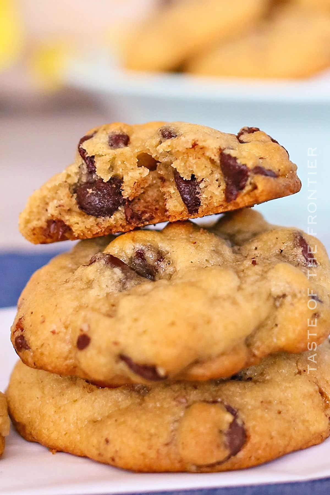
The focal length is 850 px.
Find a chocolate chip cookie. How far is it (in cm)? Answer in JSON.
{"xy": [156, 179], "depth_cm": 20.9}
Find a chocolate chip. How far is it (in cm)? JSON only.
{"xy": [233, 176], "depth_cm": 19.5}
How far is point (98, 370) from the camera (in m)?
0.181
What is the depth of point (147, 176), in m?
0.208
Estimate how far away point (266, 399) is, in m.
0.190
